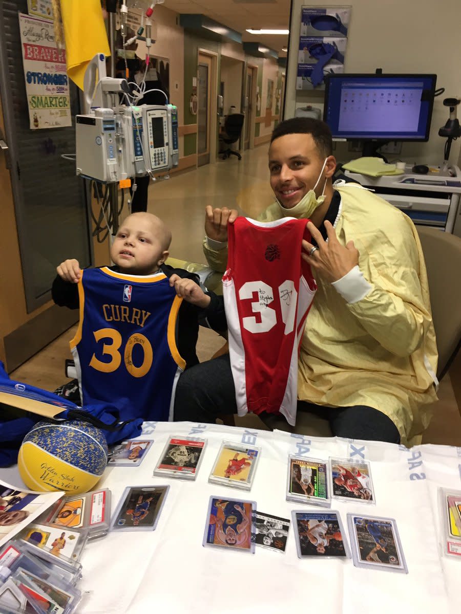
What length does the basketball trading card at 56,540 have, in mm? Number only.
105
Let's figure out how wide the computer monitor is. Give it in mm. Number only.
506
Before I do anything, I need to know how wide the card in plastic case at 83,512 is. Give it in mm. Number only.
78
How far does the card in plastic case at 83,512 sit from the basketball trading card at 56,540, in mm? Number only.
73
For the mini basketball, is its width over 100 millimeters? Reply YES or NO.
YES.
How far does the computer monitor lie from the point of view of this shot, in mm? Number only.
3111
